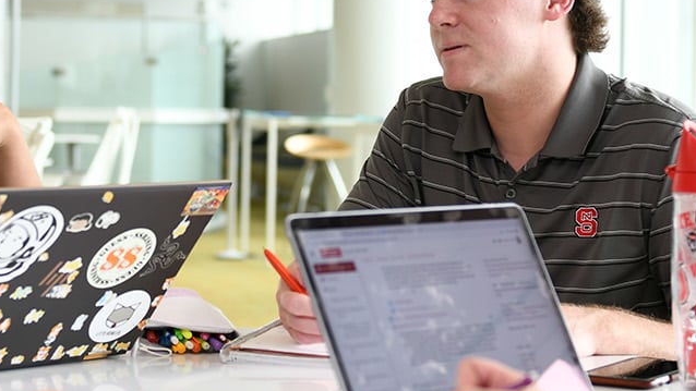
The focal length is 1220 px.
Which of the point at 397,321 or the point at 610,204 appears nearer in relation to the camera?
the point at 397,321

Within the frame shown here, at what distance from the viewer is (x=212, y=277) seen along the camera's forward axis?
22.8ft

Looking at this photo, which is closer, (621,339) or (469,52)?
(621,339)

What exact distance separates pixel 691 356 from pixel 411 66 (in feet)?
27.6

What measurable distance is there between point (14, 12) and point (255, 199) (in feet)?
21.3

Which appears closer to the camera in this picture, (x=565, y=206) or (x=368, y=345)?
(x=368, y=345)

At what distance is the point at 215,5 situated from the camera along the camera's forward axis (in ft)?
50.7

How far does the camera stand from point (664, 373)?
52.3 inches

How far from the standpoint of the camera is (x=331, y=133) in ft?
33.7

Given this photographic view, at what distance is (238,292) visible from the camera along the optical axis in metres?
6.36

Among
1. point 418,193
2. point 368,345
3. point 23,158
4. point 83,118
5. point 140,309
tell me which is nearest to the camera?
point 368,345

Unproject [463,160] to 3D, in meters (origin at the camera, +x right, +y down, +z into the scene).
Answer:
(0.17, -0.05, 1.90)

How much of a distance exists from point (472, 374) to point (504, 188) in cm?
92

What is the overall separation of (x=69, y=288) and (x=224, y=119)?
327 inches

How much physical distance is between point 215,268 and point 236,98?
8546 millimetres

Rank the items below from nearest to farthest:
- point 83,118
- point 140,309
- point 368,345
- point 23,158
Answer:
1. point 368,345
2. point 140,309
3. point 23,158
4. point 83,118

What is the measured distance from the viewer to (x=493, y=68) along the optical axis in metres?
1.85

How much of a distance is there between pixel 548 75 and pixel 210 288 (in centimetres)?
476

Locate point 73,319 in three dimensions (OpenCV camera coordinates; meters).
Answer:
(-0.29, 0.13, 1.28)

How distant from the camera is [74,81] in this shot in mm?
9407

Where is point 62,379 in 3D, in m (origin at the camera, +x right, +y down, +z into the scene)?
(-0.29, 0.19, 1.25)

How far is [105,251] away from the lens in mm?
1227

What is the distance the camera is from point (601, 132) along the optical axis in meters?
1.79
